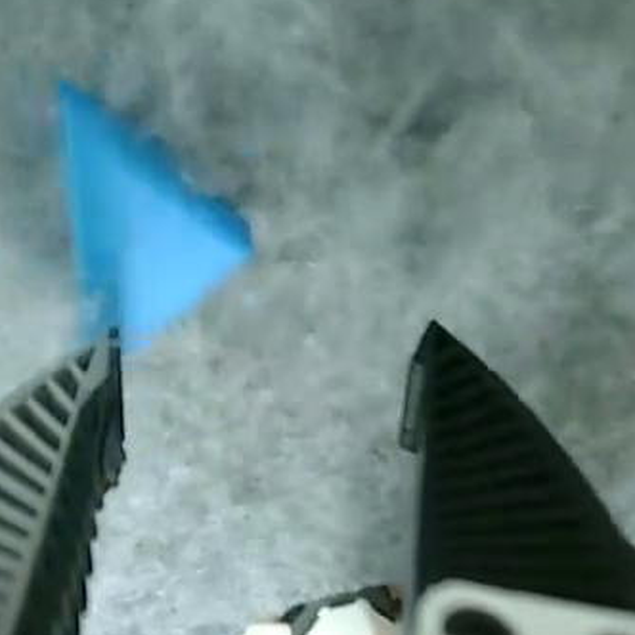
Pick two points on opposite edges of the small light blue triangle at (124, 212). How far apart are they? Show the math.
Actual size ≈ 2.2 cm
Endpoints: (70, 220), (221, 198)
Size in pixels = √((221 - 70)² + (220 - 198)²) = 153 px
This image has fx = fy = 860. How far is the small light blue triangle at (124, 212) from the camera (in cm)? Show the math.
Distance = focal length × actual size / size in pixels = 860 × 2.2 / 153 = 12.4 cm
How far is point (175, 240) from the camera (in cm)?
11.9
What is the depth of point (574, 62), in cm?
11.9
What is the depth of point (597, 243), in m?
0.138
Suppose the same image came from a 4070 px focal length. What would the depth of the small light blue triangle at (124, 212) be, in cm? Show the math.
Distance = focal length × actual size / size in pixels = 4070 × 2.2 / 153 = 58.5 cm
